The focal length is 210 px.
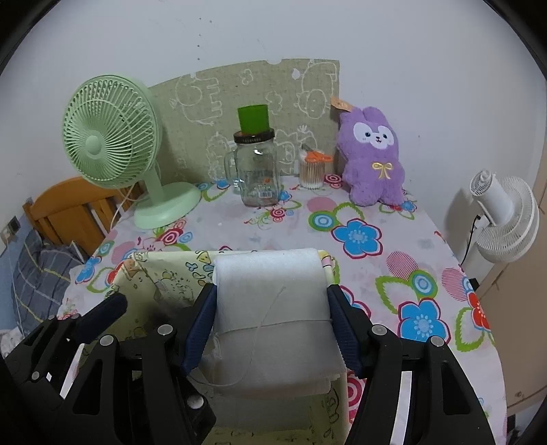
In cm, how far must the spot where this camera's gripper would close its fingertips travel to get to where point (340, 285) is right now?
14.9

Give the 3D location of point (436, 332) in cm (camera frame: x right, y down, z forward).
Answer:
(19.5, 11.6, 17.3)

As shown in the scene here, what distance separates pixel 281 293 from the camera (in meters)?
0.10

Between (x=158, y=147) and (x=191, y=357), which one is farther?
(x=158, y=147)

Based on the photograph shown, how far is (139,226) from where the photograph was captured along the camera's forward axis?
39.1cm

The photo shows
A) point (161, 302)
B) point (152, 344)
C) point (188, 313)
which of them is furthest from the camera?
point (161, 302)

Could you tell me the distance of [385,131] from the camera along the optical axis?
344mm

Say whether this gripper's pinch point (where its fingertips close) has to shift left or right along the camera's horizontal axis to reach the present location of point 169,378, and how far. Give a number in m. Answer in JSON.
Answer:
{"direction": "left", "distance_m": 0.033}

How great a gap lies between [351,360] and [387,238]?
11.24 inches

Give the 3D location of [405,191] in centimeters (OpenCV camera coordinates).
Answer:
(30.8, -10.0, 40.9)

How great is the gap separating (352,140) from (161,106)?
1.442ft

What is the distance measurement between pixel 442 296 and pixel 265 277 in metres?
0.26

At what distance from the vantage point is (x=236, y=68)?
0.34m

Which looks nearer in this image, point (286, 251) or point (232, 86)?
point (286, 251)

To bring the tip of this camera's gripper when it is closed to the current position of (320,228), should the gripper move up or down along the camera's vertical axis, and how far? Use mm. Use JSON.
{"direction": "up", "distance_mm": 47}

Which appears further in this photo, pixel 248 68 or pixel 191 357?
pixel 248 68

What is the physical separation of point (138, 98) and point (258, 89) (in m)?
0.26

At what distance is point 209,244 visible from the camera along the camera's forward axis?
33.1 cm

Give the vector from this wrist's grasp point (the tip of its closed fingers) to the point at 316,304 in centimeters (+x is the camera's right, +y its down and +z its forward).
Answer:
(2.1, -0.1, -2.8)

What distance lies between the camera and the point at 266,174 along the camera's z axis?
0.36 m

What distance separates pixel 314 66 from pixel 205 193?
0.38 m

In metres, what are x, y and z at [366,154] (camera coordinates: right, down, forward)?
(0.176, -0.148, 0.344)

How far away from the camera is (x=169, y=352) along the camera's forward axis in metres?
0.06

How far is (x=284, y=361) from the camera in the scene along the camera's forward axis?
0.08 metres

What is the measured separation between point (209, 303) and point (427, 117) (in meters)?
0.60

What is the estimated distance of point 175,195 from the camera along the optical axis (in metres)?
0.43

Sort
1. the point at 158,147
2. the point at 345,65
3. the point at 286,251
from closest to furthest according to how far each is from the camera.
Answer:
the point at 286,251 < the point at 158,147 < the point at 345,65
